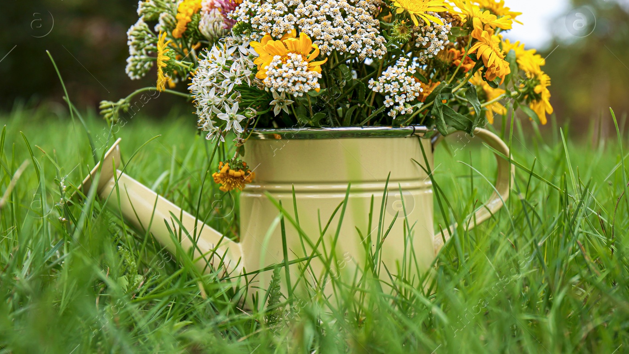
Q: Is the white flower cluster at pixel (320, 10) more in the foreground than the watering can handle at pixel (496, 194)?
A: yes
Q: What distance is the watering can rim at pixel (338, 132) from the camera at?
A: around 16.7 inches
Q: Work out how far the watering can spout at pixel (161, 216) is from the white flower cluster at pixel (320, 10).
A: around 7.1 inches
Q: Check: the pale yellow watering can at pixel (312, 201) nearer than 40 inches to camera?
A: yes
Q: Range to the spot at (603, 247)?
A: around 16.7 inches
